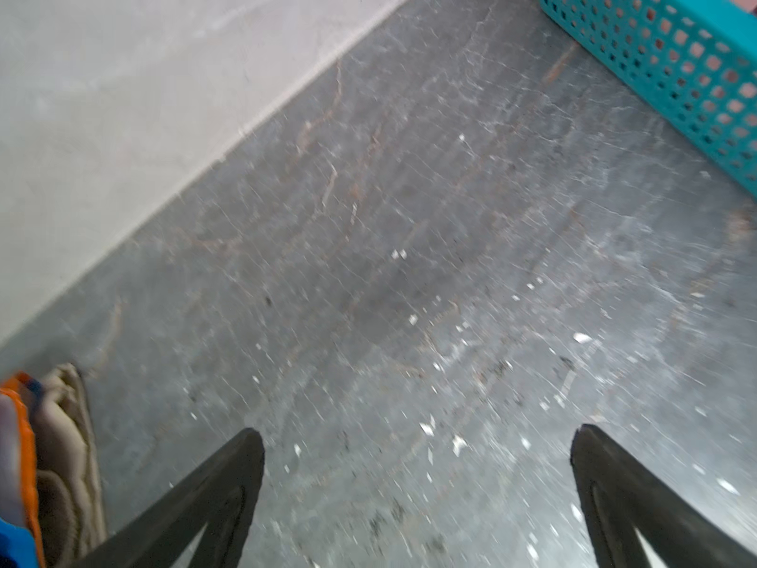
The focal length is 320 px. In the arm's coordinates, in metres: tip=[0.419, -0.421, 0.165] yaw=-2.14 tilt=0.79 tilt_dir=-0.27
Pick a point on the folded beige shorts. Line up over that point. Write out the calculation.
Folded beige shorts: at (70, 443)
Where the gripper would land: (471, 405)
Gap right in the picture ≈ -0.403 m
Gap up in the picture ≈ -0.042 m
Picture right, in the arm's axes = (cos(yaw), sin(yaw)) = (cos(-2.14), sin(-2.14)) = (-0.539, -0.842)
Picture up, in the arm's axes = (-sin(yaw), cos(yaw)) = (0.842, -0.539)
Move = gap right · picture right + gap up · picture up = -0.403 · (-0.539, -0.842) + (-0.042) · (0.842, -0.539) = (0.182, 0.362) m
Goal = tip + move = (0.419, -0.421) + (0.182, 0.362) = (0.601, -0.059) m
Distance to move = √(0.182² + 0.362²) = 0.405 m
Lined up already (within 0.02 m)? 0.405 ≥ 0.02, so no
